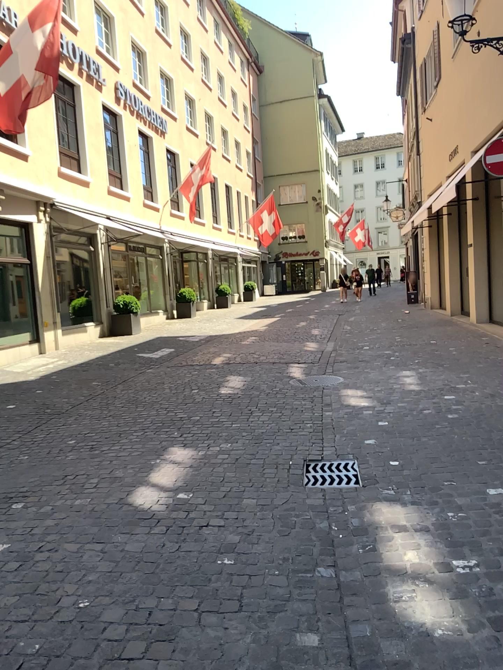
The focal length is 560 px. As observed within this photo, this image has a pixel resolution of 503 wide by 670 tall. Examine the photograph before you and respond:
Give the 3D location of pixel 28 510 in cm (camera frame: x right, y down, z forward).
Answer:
(-137, 109, 342)

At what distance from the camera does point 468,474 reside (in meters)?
3.60

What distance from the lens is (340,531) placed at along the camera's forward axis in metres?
2.94

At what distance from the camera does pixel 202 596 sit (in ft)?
7.76

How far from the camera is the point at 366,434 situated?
4.64 m

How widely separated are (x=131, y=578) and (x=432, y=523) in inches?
61.3

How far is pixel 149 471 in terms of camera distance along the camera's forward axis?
4.01 meters

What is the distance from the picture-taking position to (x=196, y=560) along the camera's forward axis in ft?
8.79

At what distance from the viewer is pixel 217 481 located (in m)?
3.75

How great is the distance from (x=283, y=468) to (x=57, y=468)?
168cm

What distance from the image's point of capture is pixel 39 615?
2281 millimetres

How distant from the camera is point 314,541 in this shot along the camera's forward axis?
9.30ft

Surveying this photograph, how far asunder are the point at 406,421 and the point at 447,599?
2689mm

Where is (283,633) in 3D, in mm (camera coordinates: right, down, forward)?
(115, 1134, 2111)

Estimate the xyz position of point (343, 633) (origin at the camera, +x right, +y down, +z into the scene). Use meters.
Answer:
(0.34, 1.13, 2.09)
